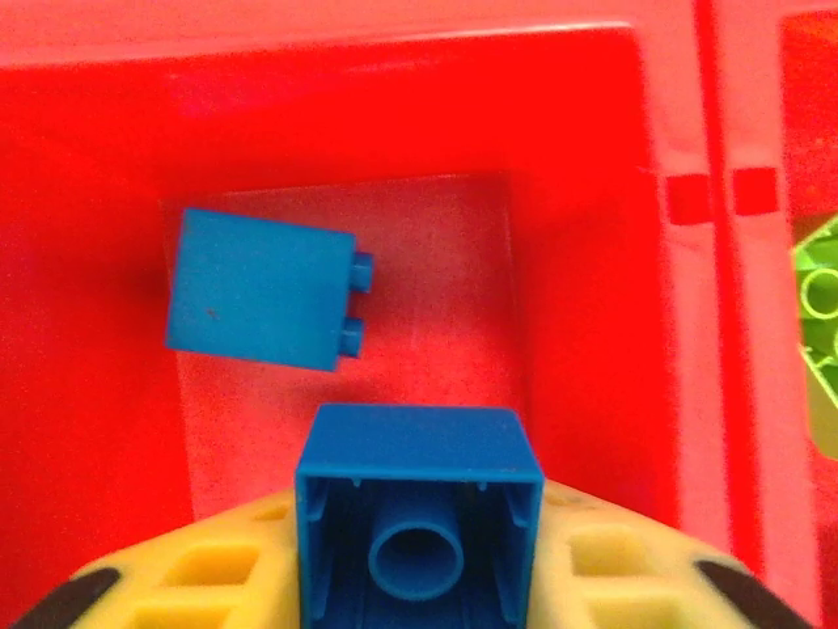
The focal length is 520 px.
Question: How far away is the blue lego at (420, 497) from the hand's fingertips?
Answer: My estimate: 0.8 inches.

